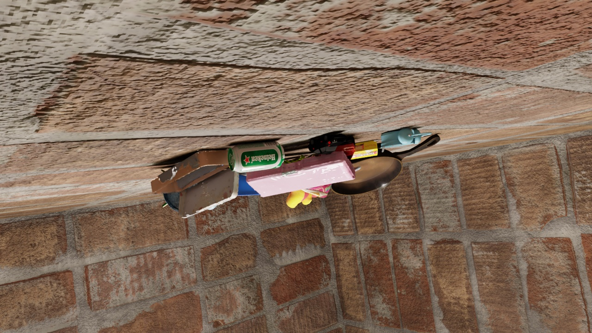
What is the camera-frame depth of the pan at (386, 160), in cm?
127.2
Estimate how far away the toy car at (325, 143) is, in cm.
85.7
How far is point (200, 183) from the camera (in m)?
0.830
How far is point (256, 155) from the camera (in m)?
0.776
